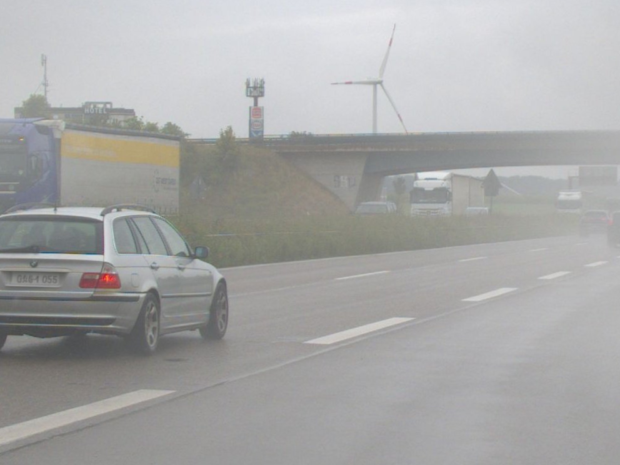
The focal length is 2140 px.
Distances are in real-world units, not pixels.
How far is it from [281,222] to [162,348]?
3815 centimetres

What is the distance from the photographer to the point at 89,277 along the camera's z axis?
18.6 metres

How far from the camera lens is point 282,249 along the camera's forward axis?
55.7 meters

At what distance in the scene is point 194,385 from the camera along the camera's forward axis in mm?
17180

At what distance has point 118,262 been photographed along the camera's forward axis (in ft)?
62.5

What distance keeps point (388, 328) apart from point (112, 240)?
7.41m

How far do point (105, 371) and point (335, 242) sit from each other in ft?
144

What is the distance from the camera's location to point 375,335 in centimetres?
2420

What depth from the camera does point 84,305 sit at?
60.5ft

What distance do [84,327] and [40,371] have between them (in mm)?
523

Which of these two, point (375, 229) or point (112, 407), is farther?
point (375, 229)

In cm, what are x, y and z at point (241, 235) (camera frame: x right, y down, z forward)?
(-166, 6, 5223)

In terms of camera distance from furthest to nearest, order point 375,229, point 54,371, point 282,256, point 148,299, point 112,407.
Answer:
point 375,229 > point 282,256 > point 148,299 > point 54,371 > point 112,407

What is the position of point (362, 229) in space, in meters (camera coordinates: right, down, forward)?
(1.65, -0.08, 67.10)

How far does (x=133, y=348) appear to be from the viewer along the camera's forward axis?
60.9ft

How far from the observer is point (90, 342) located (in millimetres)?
18461

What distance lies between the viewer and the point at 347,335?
23.9 m

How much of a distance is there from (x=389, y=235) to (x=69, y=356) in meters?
52.4

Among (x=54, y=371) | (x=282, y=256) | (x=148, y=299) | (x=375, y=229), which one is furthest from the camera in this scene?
(x=375, y=229)

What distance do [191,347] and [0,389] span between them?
13.7ft

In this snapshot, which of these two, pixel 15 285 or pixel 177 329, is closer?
pixel 15 285

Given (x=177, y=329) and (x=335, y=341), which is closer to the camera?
(x=177, y=329)

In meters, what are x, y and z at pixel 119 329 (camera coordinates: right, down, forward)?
(-1.69, 0.85, 19.02)
